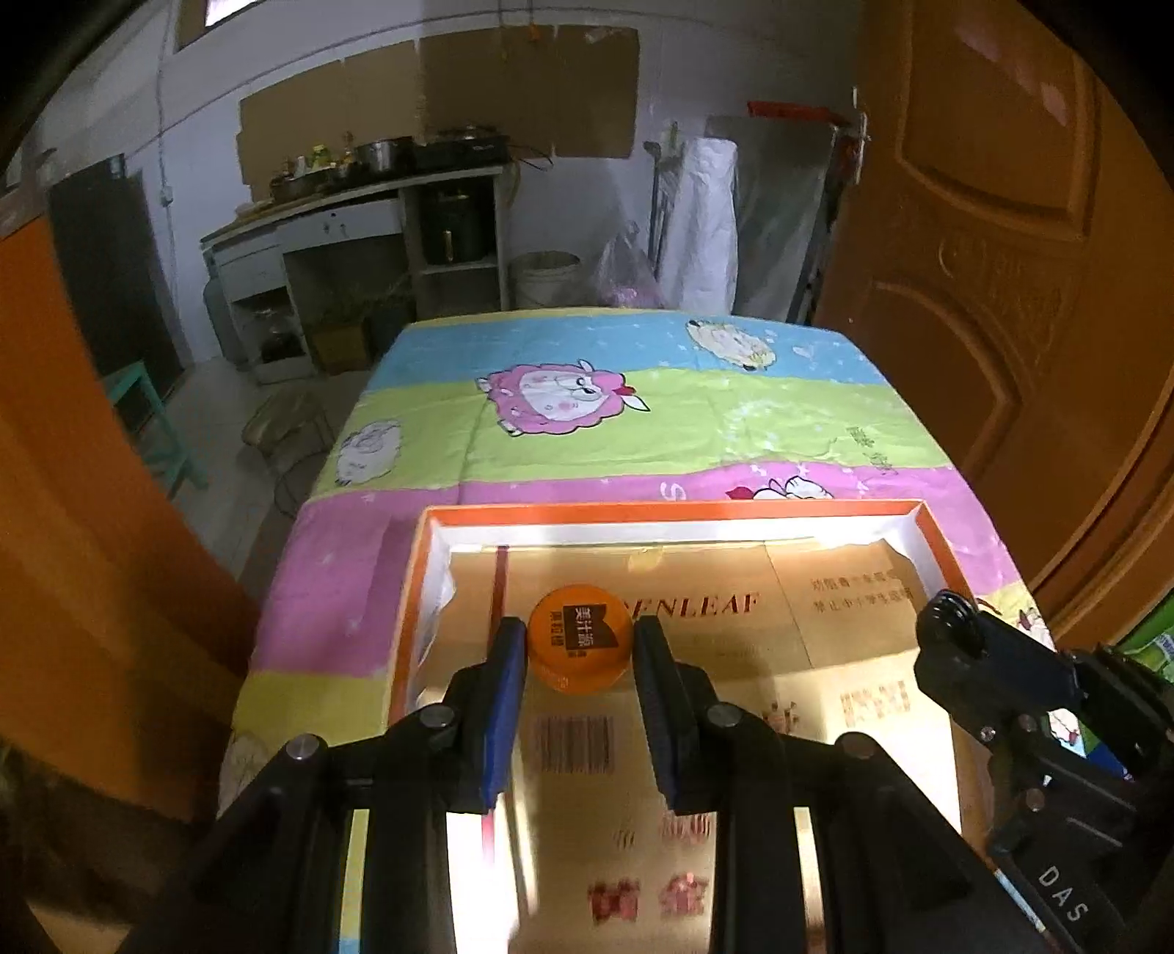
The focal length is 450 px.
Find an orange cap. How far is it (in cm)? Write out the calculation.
Pixel: (580, 630)
Opposite edges: (580, 584), (580, 693)
Apparent size = 693 - 584 = 109 px
Real size ~ 3.1 cm
Distance = focal length * real size / apparent size = 450 * 3.1 / 109 = 12.8 cm
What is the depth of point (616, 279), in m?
1.133
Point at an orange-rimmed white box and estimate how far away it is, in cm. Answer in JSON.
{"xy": [797, 601], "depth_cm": 22.0}
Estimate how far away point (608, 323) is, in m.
0.441
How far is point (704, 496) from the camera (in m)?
0.274
